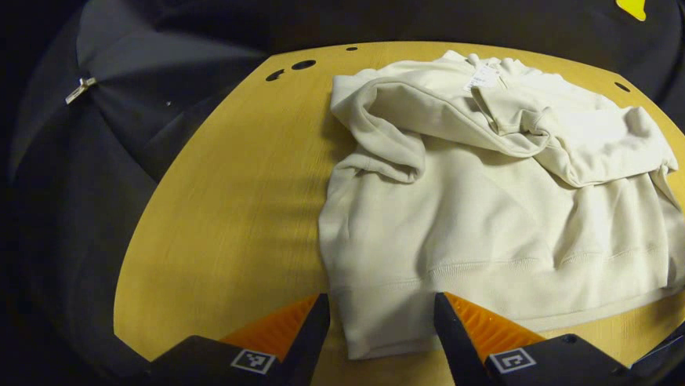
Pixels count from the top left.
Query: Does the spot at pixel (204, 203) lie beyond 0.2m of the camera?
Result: yep
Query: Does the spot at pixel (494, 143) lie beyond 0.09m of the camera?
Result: yep
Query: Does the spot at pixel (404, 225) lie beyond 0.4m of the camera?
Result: nope
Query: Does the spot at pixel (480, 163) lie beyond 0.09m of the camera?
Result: yep
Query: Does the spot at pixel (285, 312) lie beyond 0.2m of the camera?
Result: nope
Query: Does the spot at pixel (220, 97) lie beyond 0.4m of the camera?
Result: yep
